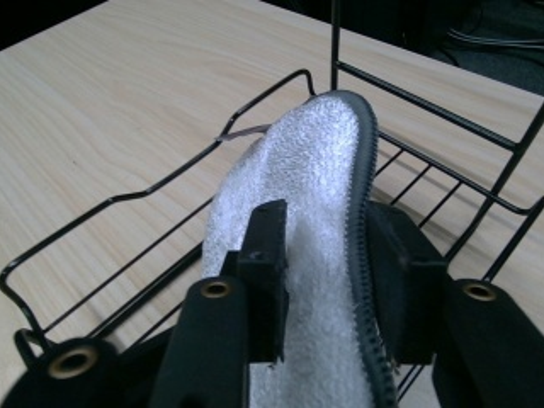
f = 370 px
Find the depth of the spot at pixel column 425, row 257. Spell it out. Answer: Three inches
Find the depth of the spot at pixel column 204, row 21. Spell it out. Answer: Fifteen inches
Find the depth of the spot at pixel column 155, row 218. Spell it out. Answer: Nine inches
